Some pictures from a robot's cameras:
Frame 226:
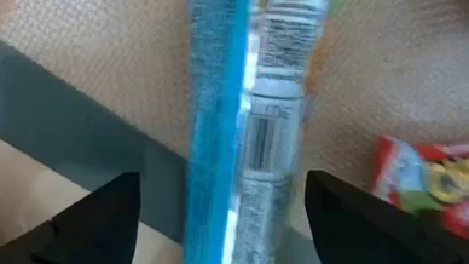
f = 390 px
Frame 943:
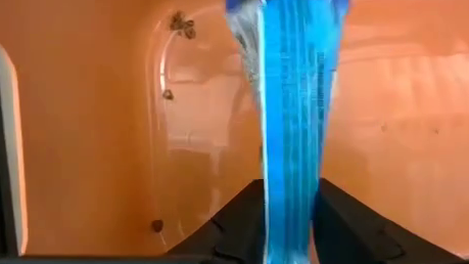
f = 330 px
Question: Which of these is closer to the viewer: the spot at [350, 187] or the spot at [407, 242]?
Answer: spot at [407, 242]

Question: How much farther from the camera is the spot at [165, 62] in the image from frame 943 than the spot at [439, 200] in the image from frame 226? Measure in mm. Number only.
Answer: 43

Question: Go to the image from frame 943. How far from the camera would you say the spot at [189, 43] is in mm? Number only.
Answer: 161

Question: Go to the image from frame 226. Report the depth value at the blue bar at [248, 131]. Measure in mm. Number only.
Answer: 98

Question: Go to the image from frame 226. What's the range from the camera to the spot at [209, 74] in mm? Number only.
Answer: 103

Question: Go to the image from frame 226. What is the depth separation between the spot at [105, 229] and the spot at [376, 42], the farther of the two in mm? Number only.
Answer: 45

